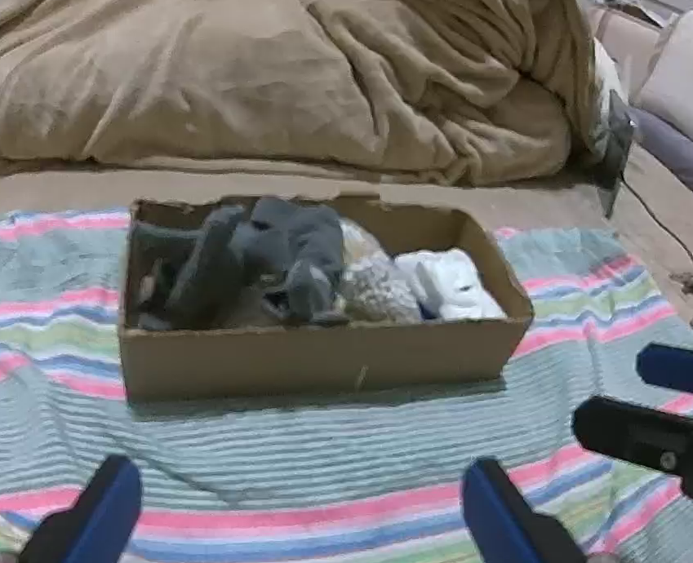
Q1. Camera-to-rumpled beige blanket at 269,54 range?
A1. 53 centimetres

Q2. Please report how much more distance separates the camera from the point at 546,57 than from the point at 628,337.
A2. 20 centimetres

Q3. Tell me how far into the scene the point at 548,64 sits, measured from the camera.
A3. 65 centimetres

